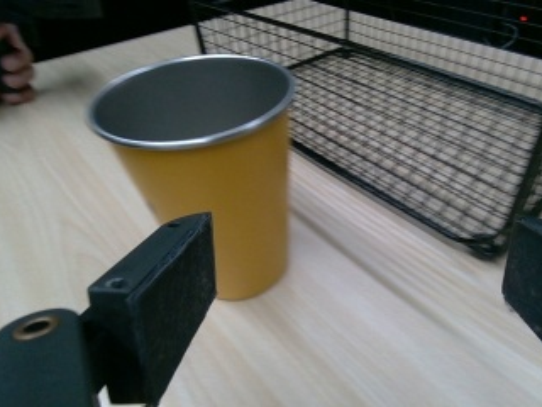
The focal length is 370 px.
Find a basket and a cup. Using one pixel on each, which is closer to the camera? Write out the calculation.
Basket: pixel (473, 109), depth ≈ 36.1 cm
Cup: pixel (205, 160), depth ≈ 13.4 cm
Depths: 13.4 < 36.1
Closer: cup
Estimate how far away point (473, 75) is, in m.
0.43
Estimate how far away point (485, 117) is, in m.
0.35
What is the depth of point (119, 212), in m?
0.27
